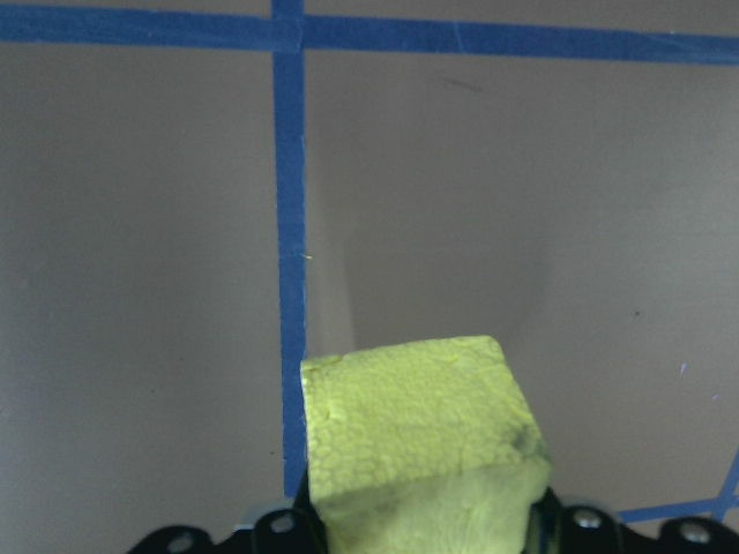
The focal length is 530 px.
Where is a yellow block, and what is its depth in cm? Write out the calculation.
Position in the image: (430, 461)
Endpoints: (309, 458), (542, 441)
Span in the image = sqrt((542 - 309)^2 + (458 - 441)^2) = 234 px
Real span ≈ 5.3 cm
Depth = focal length * real span / span in the image = 530 * 5.3 / 234 = 12.0 cm
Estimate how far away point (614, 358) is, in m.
0.25
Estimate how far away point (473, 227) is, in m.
0.21
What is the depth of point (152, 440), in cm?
22.5
